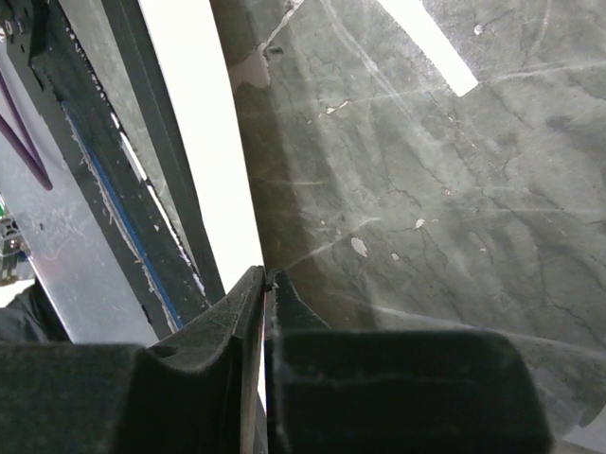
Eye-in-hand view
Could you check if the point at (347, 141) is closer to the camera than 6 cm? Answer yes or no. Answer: no
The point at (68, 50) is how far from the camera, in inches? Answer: Estimated at 10.7 in.
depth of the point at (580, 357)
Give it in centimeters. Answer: That's 11.9 cm.
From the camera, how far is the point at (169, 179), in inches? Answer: Approximately 9.5 in.
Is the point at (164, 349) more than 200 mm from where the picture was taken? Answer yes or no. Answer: no
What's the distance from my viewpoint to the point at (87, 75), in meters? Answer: Depth: 0.263 m.
